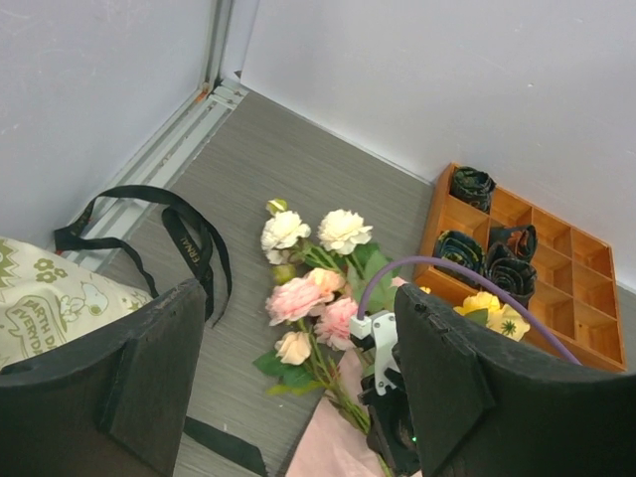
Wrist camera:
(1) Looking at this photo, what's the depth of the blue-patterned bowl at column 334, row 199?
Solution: There isn't a blue-patterned bowl in this view.
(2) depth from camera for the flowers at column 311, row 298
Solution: In camera coordinates, the flowers at column 311, row 298 has a depth of 20.5 in.
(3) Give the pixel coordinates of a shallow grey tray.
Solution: I can't spot any shallow grey tray.
